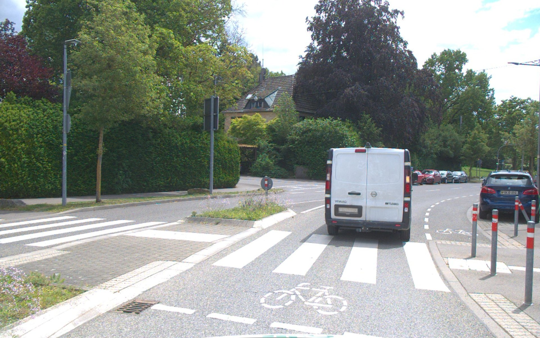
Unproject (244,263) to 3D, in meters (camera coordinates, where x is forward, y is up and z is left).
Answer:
(7.12, -1.46, 0.46)

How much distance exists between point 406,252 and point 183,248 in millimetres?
4157

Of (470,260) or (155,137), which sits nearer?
(470,260)

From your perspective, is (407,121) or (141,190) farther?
(407,121)

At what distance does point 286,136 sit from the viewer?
44345 mm

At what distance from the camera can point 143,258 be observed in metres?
7.33

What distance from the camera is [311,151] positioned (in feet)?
141

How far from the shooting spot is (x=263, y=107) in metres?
55.6

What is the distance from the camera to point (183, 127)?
25.7 metres

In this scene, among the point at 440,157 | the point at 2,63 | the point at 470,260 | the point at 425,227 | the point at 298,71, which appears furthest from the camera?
the point at 440,157

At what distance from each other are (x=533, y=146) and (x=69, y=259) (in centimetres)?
3372

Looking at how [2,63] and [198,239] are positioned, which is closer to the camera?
[198,239]

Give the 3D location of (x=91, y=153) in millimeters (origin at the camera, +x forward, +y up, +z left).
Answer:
(20287, 525, 8155)

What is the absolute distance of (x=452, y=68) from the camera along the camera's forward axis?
71.1 m

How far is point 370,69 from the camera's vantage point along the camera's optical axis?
56.2 metres

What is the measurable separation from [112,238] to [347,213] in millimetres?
4771

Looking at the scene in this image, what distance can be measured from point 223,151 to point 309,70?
28.0 m

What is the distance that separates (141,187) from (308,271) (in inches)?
685

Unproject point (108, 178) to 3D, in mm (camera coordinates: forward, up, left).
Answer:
(20939, -540, 7636)

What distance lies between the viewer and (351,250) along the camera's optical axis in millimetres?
8500

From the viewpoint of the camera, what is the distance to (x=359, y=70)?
48.3 m

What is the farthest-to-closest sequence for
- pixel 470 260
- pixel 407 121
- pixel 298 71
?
1. pixel 298 71
2. pixel 407 121
3. pixel 470 260

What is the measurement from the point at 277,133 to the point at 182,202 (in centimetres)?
2673
